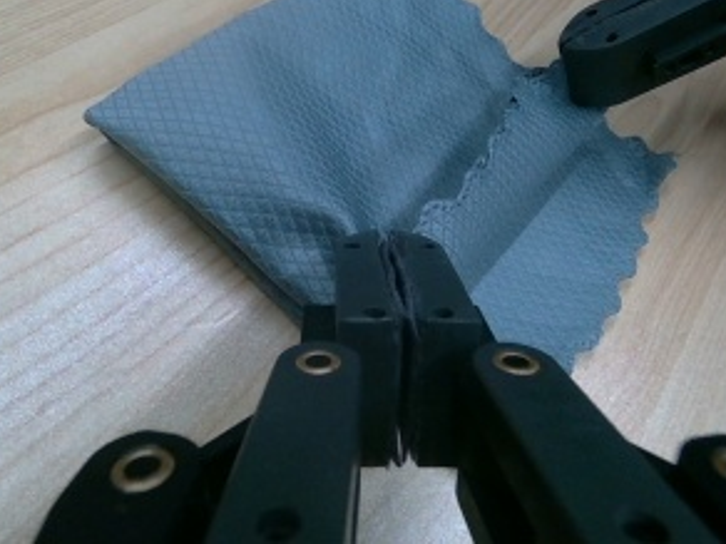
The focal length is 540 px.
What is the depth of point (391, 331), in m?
0.076
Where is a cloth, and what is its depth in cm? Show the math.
Location: (346, 117)
Edge pixels: (231, 22), (597, 336)
Span in pixels = sqrt((597 - 231)**2 + (336 - 22)**2) = 482 px
True span ~ 11.1 cm
Distance from the camera = focal length * true span / span in pixels = 540 * 11.1 / 482 = 12.4 cm
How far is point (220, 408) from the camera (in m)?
0.108
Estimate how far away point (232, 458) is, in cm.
6.5
